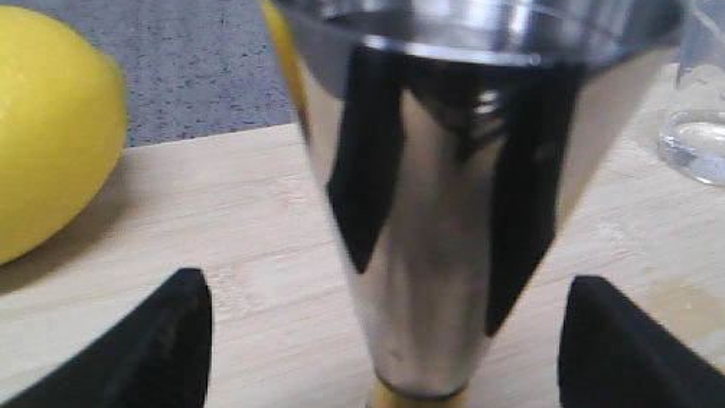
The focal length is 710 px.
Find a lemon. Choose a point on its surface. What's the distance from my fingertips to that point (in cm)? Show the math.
Where the fingertips would meet: at (390, 320), depth: about 11.6 cm
Lemon: at (28, 100), depth: about 17.9 cm
Ahead = object depth - fingertip depth = 17.9 - 11.6 = 6.3 cm
Right of the fingertips: about -9.1 cm
Down from the fingertips: about -3.7 cm
Distance = sqrt(ahead^2 + right^2 + down^2) = sqrt(6.3^2 + (-9.1)^2 + (-3.7)^2) = 11.7 cm
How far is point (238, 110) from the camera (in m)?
0.33
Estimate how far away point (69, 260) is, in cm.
20.5
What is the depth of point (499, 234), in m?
0.07
